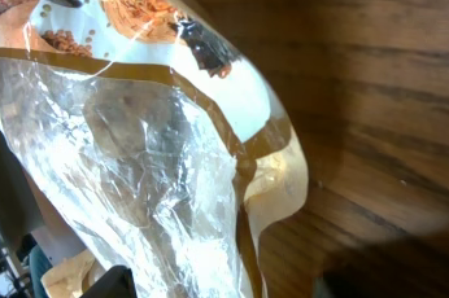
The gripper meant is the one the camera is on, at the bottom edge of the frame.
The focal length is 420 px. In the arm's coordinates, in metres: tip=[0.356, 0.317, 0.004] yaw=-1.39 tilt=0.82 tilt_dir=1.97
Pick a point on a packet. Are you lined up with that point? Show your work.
Packet: pixel (138, 113)
Spot straight below the gripper: (237, 288)
Offset right in the picture ~ -0.026 m
Offset up in the picture ~ 0.036 m
Picture right, in the arm's axes = (cos(yaw), sin(yaw)) = (cos(-1.39), sin(-1.39)) = (0.180, -0.984)
Picture up, in the arm's axes = (-sin(yaw), cos(yaw)) = (0.984, 0.180)
Move = offset right * picture right + offset up * picture up = -0.026 * (0.180, -0.984) + 0.036 * (0.984, 0.180) = (0.031, 0.032) m
New position = tip + move = (0.356, 0.317) + (0.031, 0.032) = (0.387, 0.349) m
Distance to move = sqrt(0.031**2 + 0.032**2) = 0.045 m
Lined up (within 0.02 m)? 0.045 >= 0.02, so no
